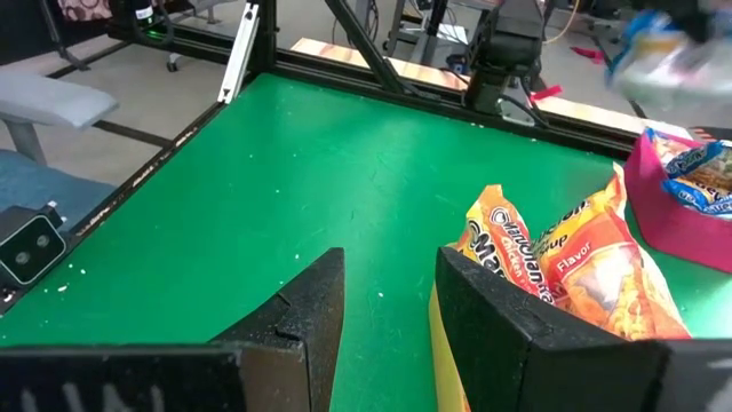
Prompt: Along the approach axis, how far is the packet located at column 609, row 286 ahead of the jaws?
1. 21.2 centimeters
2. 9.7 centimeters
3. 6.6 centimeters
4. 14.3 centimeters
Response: 3

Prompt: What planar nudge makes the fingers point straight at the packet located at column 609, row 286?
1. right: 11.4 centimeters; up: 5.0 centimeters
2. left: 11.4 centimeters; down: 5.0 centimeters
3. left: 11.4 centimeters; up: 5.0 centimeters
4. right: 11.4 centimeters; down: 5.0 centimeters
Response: 4

